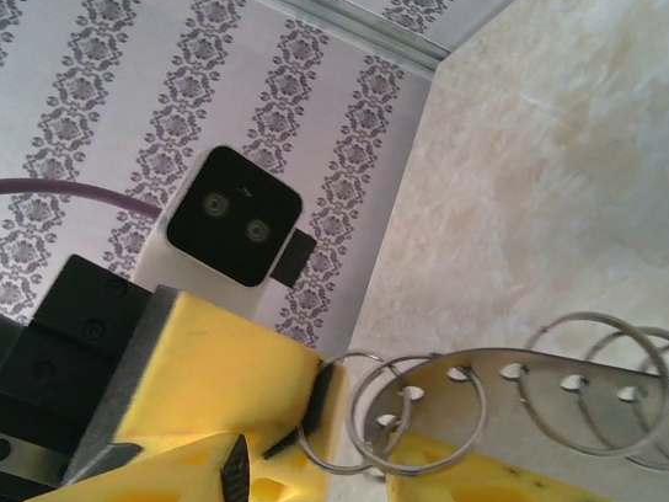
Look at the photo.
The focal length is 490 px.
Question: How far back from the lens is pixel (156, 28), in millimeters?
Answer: 694mm

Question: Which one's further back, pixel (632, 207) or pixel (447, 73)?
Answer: pixel (447, 73)

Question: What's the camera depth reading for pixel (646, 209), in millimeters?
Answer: 297mm

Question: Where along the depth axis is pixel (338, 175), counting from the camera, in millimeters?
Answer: 764mm

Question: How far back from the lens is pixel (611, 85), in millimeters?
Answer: 364mm

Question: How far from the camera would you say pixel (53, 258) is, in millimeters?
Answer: 652mm

